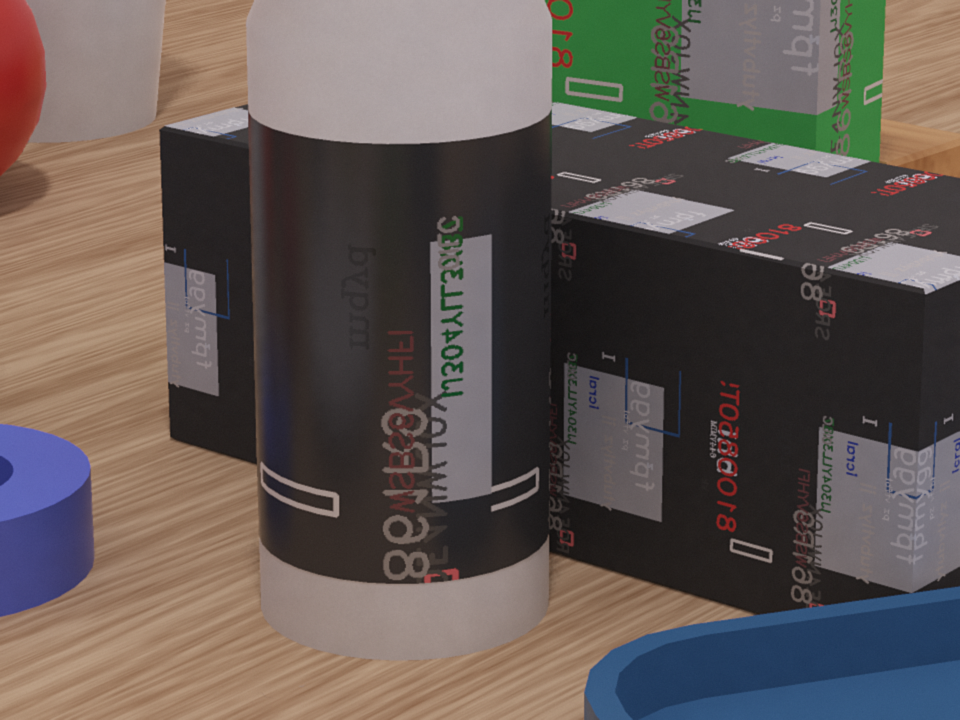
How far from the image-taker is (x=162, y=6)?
3.086 feet

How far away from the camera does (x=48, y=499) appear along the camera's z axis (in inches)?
23.12

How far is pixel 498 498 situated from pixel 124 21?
39.9 centimetres

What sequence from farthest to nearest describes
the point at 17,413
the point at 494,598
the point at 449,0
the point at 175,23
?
the point at 175,23, the point at 17,413, the point at 494,598, the point at 449,0

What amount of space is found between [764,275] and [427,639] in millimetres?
90

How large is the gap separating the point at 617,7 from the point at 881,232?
17.0cm

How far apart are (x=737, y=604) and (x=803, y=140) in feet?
0.533

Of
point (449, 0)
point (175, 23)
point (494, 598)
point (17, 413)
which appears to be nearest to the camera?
point (449, 0)

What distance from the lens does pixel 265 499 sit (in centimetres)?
57.1

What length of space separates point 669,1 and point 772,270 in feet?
0.572

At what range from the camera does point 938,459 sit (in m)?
0.555

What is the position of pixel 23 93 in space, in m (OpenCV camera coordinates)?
(-0.123, -0.072, 0.835)

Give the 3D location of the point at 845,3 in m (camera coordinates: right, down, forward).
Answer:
(0.084, -0.082, 0.712)

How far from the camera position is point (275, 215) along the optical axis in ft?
1.795

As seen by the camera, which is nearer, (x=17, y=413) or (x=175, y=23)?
(x=17, y=413)

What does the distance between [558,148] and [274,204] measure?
103 millimetres

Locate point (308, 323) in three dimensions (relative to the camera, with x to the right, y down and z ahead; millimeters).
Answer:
(-30, -6, 548)

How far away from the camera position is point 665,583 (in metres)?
0.594

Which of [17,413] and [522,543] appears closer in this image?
[522,543]

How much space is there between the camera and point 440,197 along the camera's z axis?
0.536 m

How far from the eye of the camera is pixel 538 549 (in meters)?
0.573

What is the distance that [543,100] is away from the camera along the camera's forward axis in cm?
54.8

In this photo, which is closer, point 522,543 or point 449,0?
point 449,0
